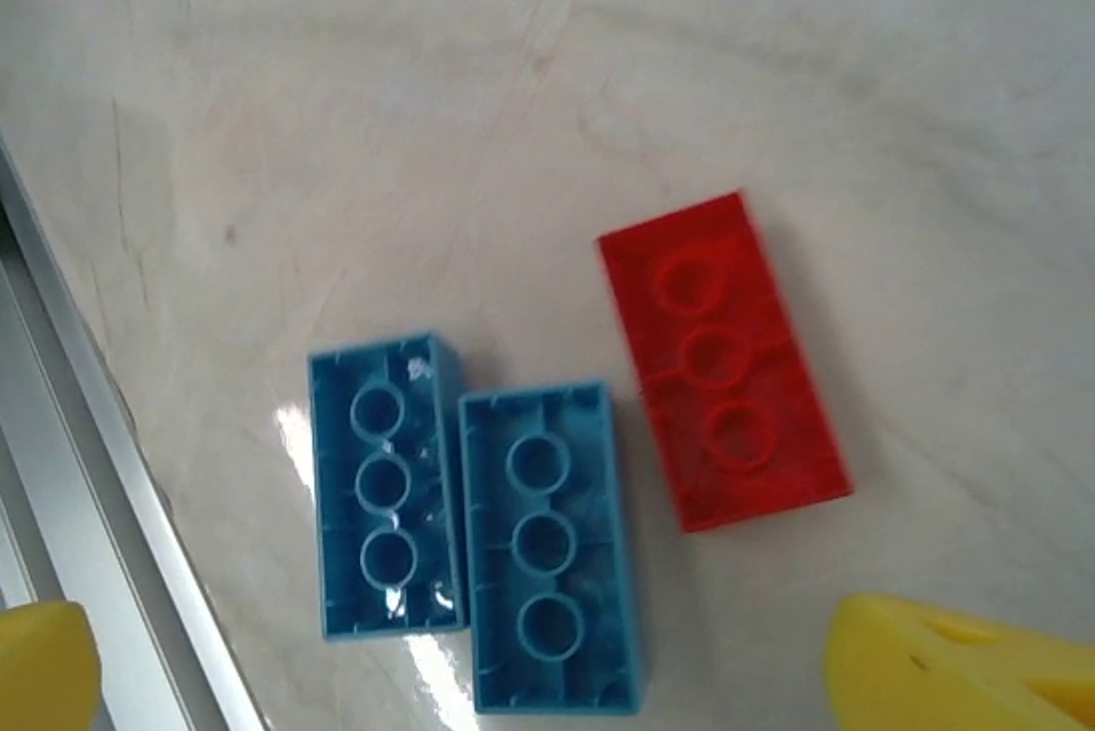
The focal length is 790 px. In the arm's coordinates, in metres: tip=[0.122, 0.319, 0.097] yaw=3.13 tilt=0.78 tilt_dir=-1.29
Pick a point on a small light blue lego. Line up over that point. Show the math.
Small light blue lego: at (549, 571)
Spot straight below the gripper: (552, 612)
Offset right in the picture: about 0.000 m
Offset up in the picture: about 0.008 m
Picture right, in the arm's axes = (cos(yaw), sin(yaw)) = (cos(3.13), sin(3.13)) = (-1.000, 0.012)
Picture up, in the arm's axes = (-sin(yaw), cos(yaw)) = (-0.012, -1.000)
Move = offset right * picture right + offset up * picture up = 0.000 * (-1.000, 0.012) + 0.008 * (-0.012, -1.000) = (0.000, -0.008) m
Goal = tip + move = (0.122, 0.319) + (0.000, -0.008) = (0.122, 0.311) m
Length of the move = sqrt(0.000^2 + (-0.008)^2) = 0.008 m
Lined up before the move (within 0.02 m)? 0.008 < 0.02, so yes
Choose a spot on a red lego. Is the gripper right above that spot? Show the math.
Red lego: at (745, 441)
Spot straight below the gripper: (552, 612)
Offset right in the picture: about 0.040 m
Offset up in the picture: about 0.031 m
Picture right, in the arm's axes = (cos(yaw), sin(yaw)) = (cos(3.13), sin(3.13)) = (-1.000, 0.012)
Picture up, in the arm's axes = (-sin(yaw), cos(yaw)) = (-0.012, -1.000)
Move = offset right * picture right + offset up * picture up = 0.040 * (-1.000, 0.012) + 0.031 * (-0.012, -1.000) = (-0.040, -0.031) m
Goal = tip + move = (0.122, 0.319) + (-0.040, -0.031) = (0.082, 0.288) m
Length of the move = sqrt((-0.040)^2 + (-0.031)^2) = 0.051 m
Lined up (within 0.02 m)? 0.051 >= 0.02, so no
